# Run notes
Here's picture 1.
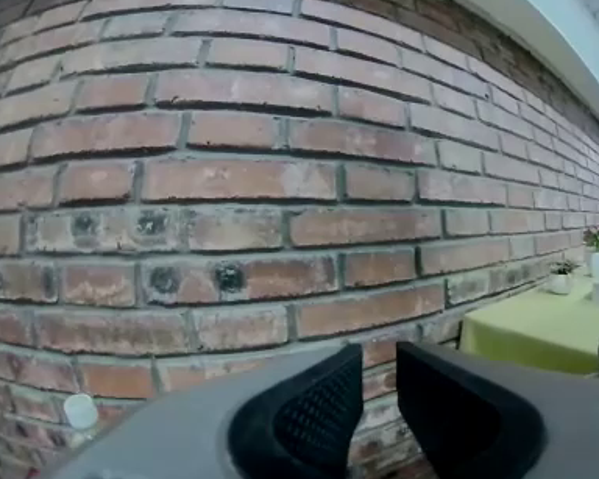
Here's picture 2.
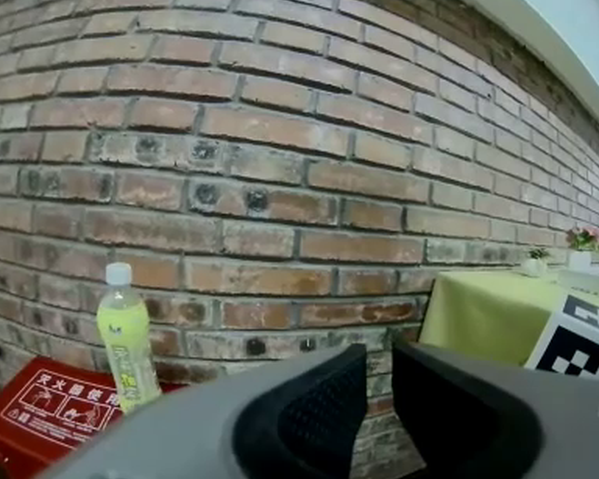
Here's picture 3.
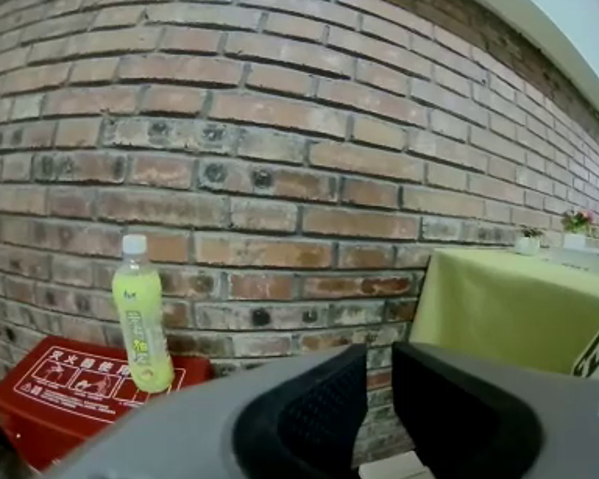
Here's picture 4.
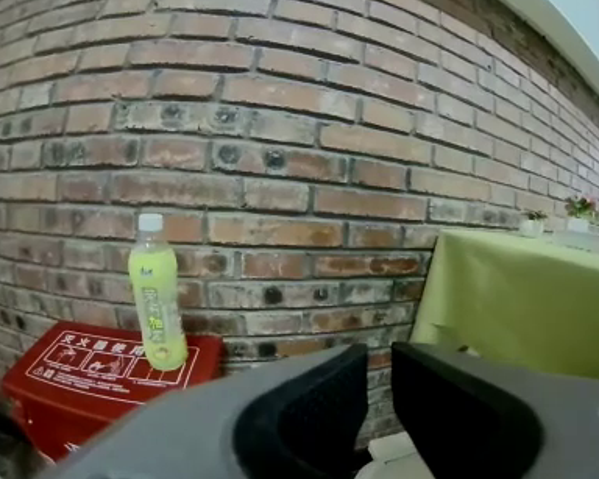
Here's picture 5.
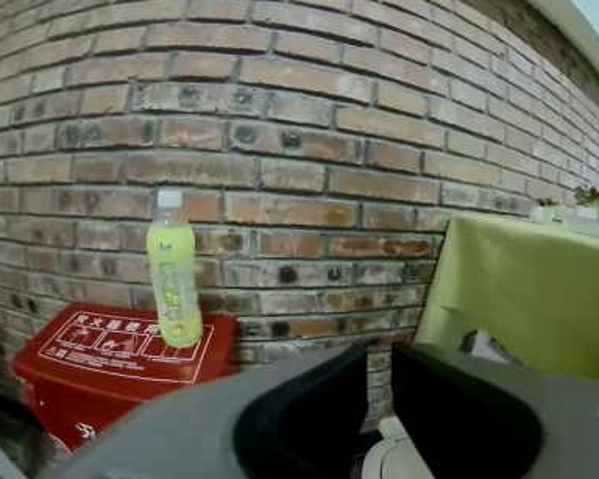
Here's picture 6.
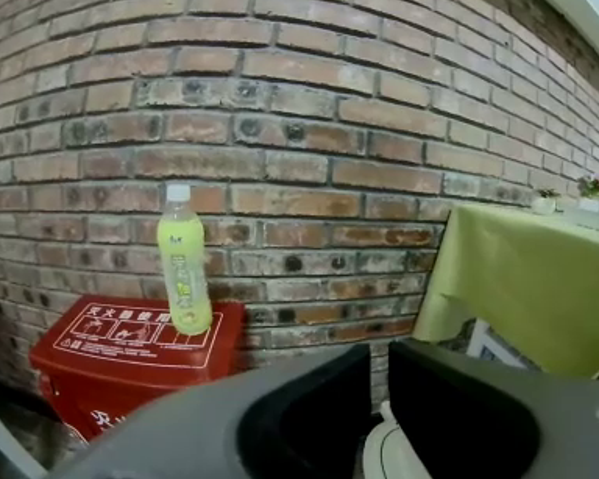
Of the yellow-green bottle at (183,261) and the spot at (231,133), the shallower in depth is the yellow-green bottle at (183,261).
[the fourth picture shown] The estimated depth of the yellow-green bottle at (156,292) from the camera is 29.9 centimetres.
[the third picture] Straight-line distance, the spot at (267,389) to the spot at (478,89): 67.9 centimetres.
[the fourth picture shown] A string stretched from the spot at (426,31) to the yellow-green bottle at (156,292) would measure 68.8 centimetres.
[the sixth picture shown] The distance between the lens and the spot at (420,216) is 44.0 centimetres.
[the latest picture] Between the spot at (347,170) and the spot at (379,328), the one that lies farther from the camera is the spot at (379,328).
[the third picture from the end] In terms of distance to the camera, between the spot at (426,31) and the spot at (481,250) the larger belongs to the spot at (426,31).
